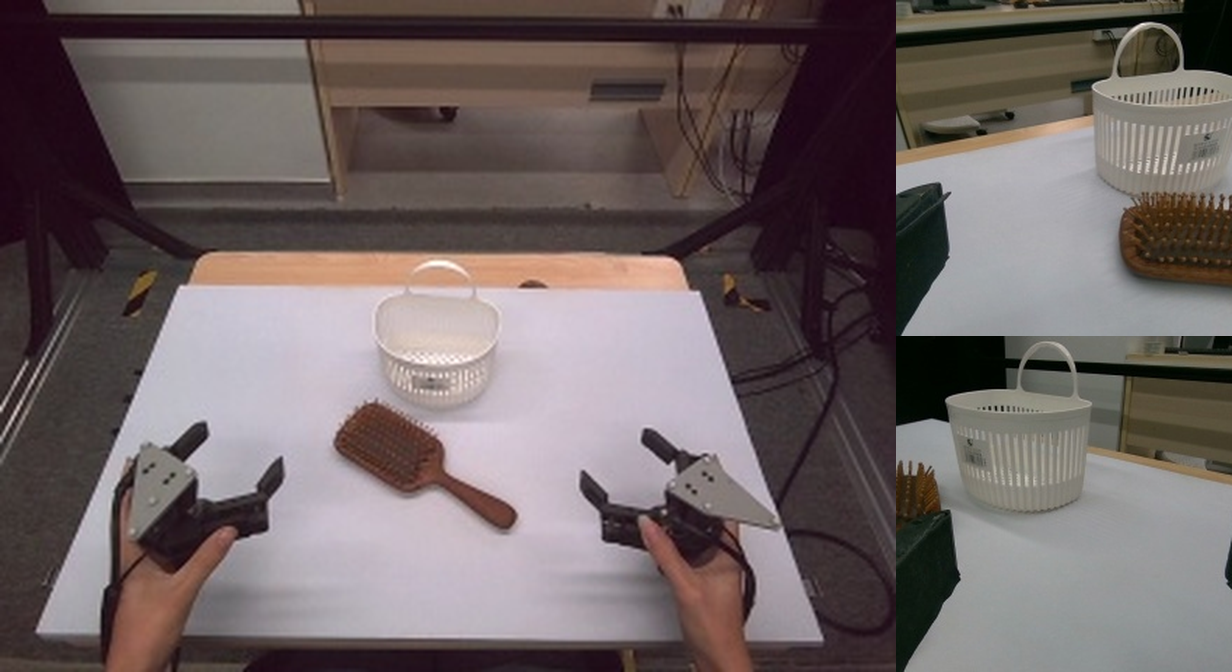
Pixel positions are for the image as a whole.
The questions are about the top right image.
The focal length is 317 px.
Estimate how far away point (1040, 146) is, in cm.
44.8
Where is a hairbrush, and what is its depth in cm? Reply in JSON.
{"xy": [1183, 236], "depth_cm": 24.4}
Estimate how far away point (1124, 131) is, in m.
0.297
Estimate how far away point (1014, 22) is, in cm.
128.6
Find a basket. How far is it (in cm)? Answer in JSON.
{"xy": [1170, 134], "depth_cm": 28.2}
